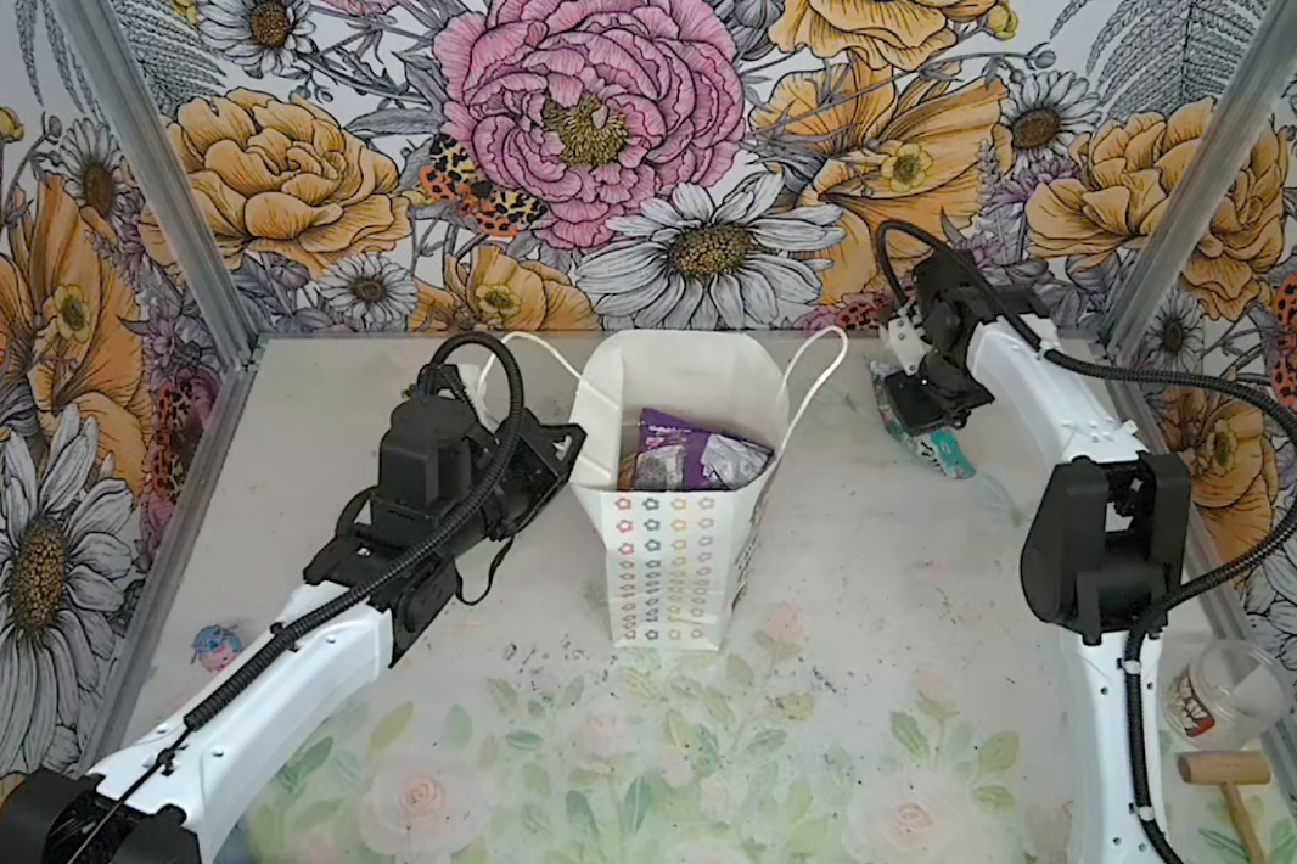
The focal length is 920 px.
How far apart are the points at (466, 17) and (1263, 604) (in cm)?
105.4
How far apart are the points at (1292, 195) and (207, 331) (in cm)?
127.1
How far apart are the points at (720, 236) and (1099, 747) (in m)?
0.714
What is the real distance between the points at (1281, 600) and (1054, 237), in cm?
48.6
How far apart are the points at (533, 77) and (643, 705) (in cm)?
66.6
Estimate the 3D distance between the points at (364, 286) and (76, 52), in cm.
40.2
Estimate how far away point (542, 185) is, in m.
1.094
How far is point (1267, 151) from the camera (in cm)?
99.4
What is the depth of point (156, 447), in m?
1.079
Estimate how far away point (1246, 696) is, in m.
0.912
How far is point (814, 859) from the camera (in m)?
0.824
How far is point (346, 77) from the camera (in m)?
0.989
